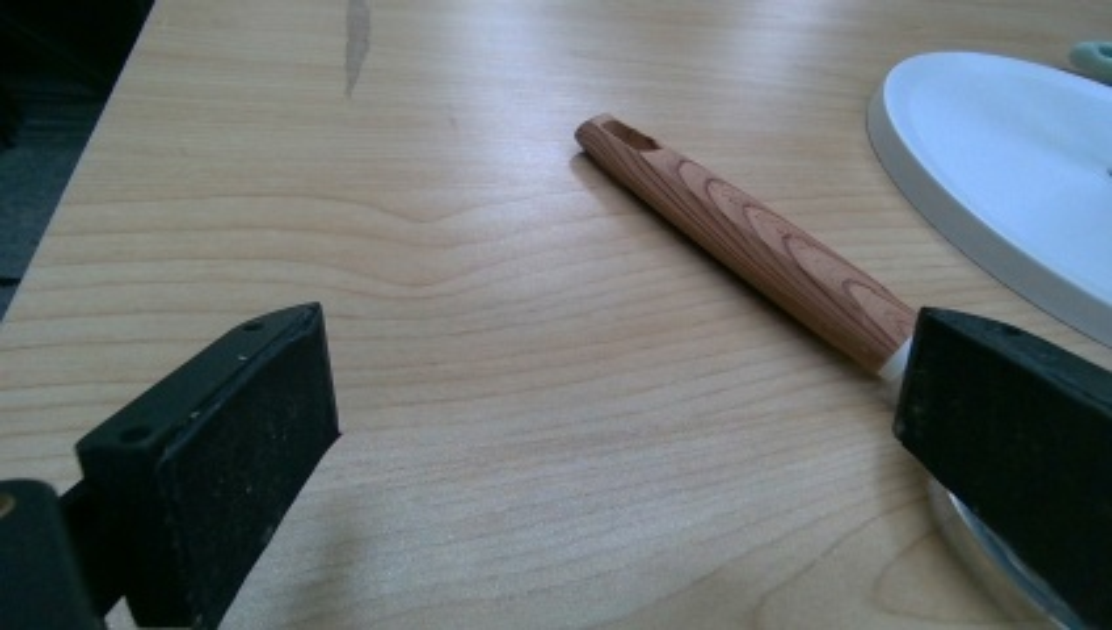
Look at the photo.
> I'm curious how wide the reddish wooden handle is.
I'd put it at 20 millimeters.
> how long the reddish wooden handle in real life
Probably 116 millimeters.
